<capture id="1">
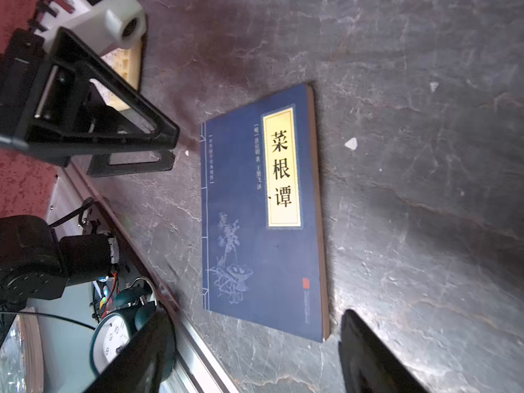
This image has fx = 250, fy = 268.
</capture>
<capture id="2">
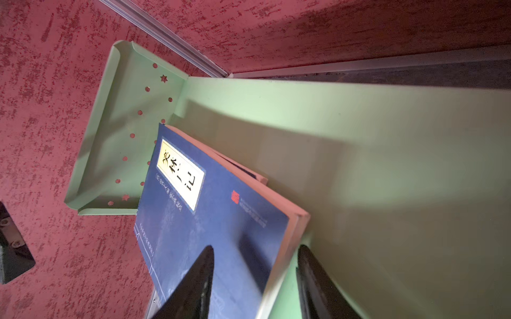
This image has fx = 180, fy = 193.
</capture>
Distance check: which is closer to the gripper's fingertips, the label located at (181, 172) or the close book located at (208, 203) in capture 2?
the close book

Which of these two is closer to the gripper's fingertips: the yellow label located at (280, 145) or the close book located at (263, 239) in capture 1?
the close book

